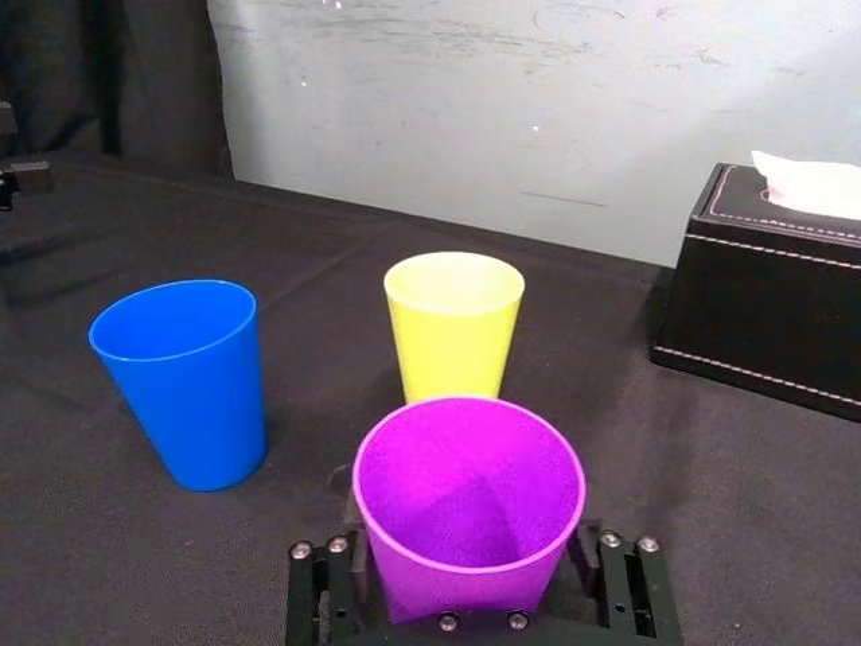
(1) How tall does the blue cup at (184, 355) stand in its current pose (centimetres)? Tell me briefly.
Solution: It stands 8.2 cm high.
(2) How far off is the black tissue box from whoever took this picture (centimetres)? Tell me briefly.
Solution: Estimated at 27.7 cm.
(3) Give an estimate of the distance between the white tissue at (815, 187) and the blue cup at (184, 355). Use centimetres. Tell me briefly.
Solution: Roughly 32.8 cm.
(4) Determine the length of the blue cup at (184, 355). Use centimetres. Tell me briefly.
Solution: About 9.3 cm, I think.
